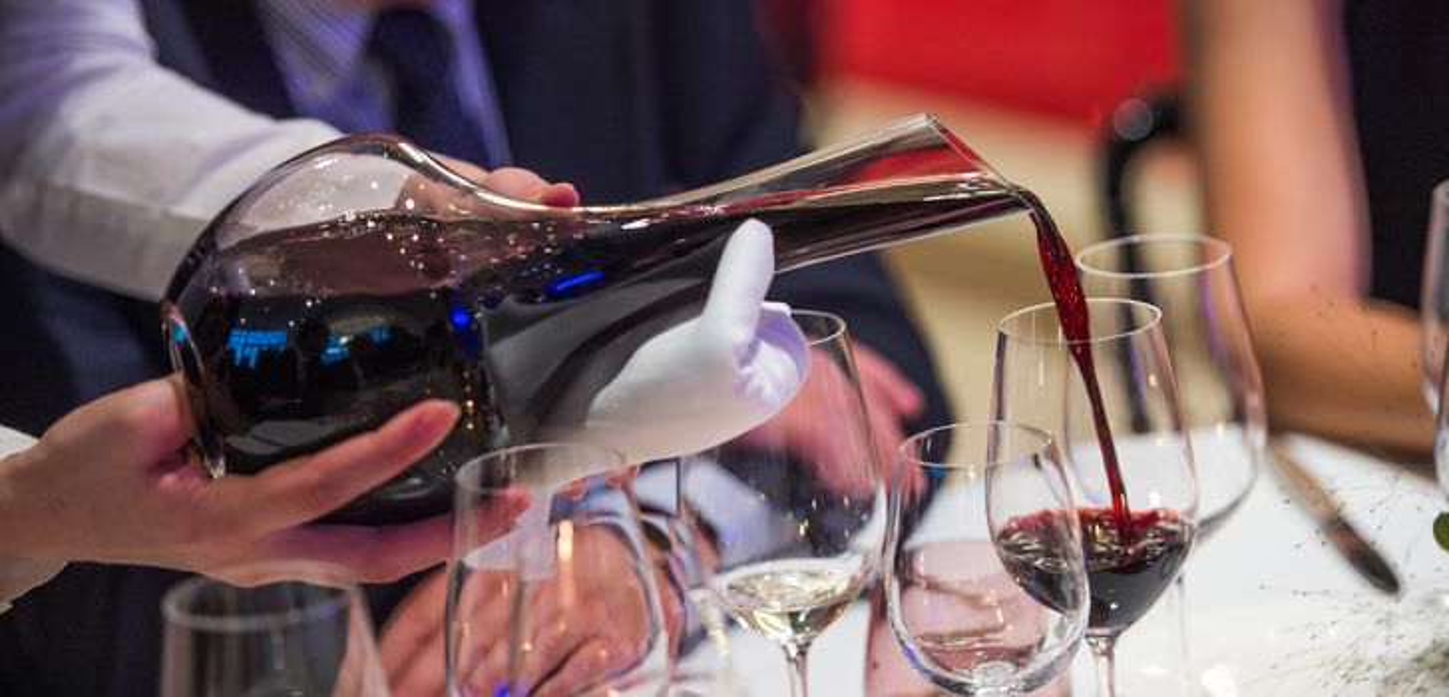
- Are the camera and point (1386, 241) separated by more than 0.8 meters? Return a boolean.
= true
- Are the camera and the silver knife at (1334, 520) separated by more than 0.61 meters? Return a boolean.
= true
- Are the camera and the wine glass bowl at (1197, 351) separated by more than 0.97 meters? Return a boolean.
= true
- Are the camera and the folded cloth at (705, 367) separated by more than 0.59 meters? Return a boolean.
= true
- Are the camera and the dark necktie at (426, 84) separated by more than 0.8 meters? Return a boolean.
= true
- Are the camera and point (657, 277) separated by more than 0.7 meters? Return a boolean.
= true
